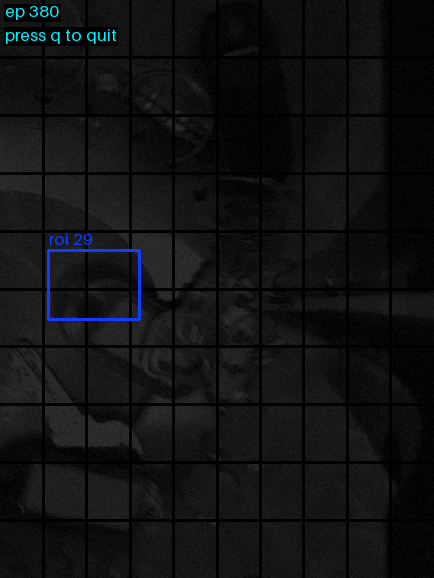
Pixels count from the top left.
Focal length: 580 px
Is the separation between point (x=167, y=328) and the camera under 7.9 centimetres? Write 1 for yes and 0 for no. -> 0
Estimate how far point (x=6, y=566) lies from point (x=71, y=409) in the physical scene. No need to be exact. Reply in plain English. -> The vector from point (x=71, y=409) to point (x=6, y=566) has a length of 5 centimetres.
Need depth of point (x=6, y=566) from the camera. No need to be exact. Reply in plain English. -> The distance from the camera to point (x=6, y=566) is 17 centimetres.
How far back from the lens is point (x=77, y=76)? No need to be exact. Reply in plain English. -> The z-distance from the camera to point (x=77, y=76) is 13 centimetres.
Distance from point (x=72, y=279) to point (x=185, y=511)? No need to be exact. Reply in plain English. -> Measured point to point, point (x=185, y=511) and point (x=72, y=279) are 9 centimetres apart.
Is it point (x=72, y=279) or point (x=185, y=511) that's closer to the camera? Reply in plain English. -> Of point (x=72, y=279) and point (x=185, y=511), the shallower in depth is point (x=72, y=279).
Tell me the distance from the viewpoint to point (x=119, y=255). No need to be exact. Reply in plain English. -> Looking through the camera, point (x=119, y=255) is about 15 centimetres away.
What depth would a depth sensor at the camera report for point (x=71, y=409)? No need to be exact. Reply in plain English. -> The distance between the lens and point (x=71, y=409) is 16 centimetres.
